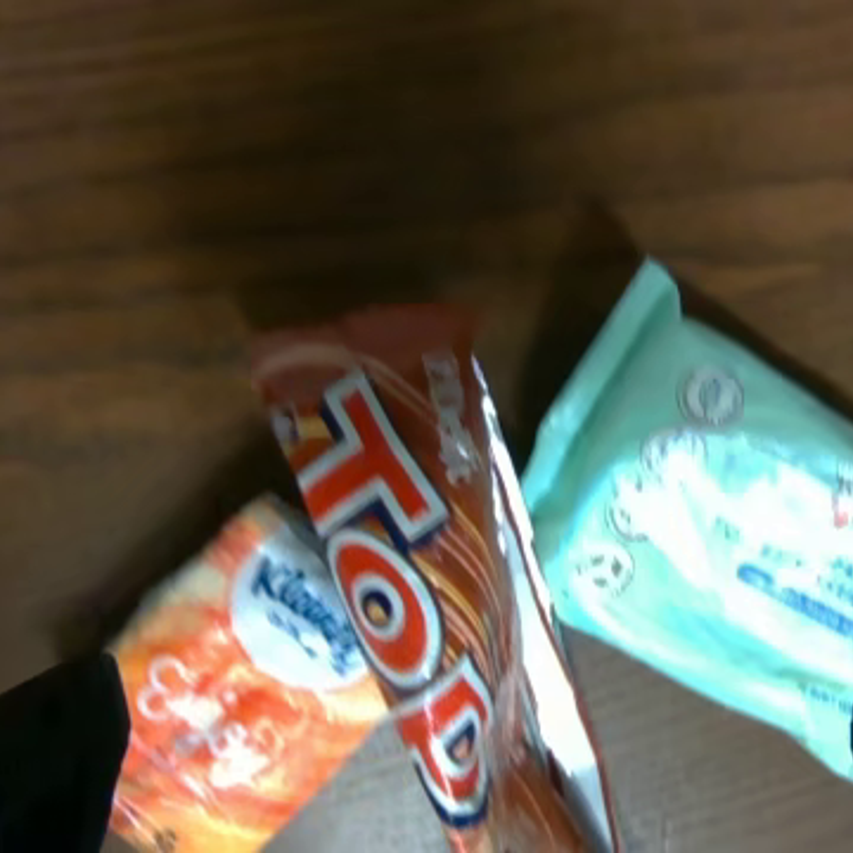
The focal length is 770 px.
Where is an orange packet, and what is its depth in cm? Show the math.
Position in the image: (254, 702)
Opposite edges: (141, 611), (317, 787)
Size in the image = sqrt((317 - 141)^2 + (787 - 611)^2) = 249 px
Actual size ≈ 5.2 cm
Distance = focal length * actual size / size in the image = 770 * 5.2 / 249 = 16.1 cm
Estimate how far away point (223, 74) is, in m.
0.18
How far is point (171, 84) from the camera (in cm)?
17.8
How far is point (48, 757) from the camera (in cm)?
8.2
